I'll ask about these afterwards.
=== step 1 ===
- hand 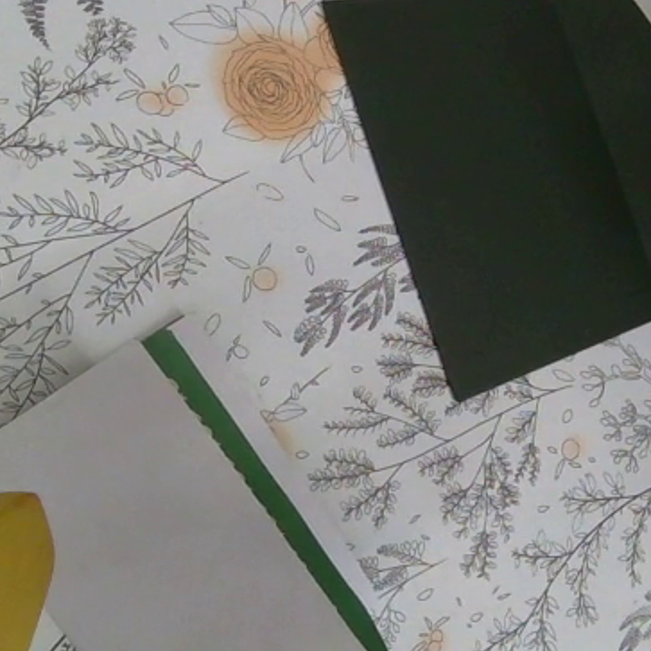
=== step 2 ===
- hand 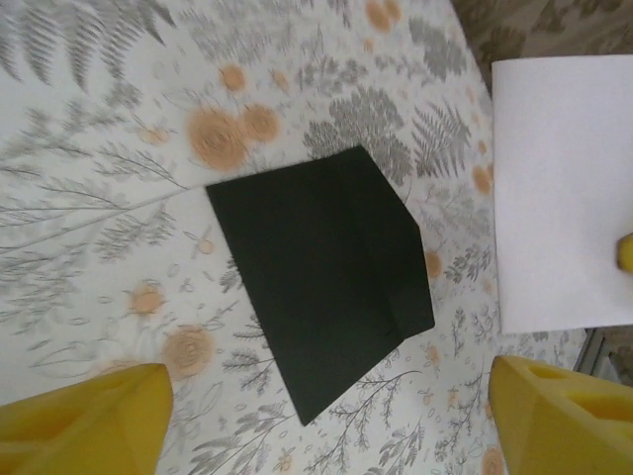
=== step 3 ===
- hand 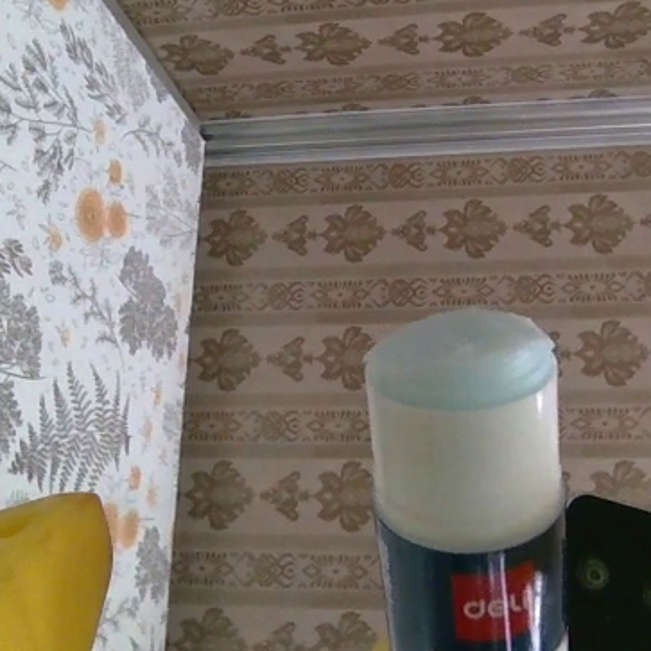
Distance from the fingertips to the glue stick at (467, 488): 2.1 cm.
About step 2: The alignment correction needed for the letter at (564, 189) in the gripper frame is 11.1 cm to the right and 1.5 cm up.
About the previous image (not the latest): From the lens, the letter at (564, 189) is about 17.7 cm away.
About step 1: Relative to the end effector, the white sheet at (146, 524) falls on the left.
